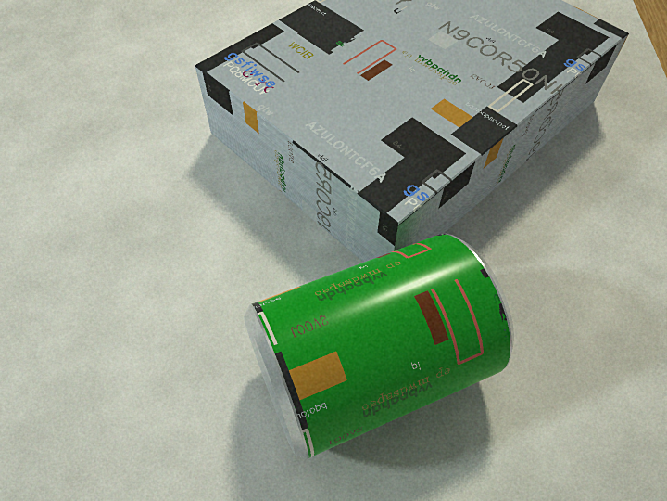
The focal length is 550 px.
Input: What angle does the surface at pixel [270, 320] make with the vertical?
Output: 70 degrees
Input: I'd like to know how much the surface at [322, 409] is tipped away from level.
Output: 50 degrees
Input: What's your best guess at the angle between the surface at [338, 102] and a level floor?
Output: 0 degrees
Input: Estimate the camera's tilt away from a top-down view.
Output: 34 degrees
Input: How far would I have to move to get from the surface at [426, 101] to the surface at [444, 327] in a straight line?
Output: 15 cm
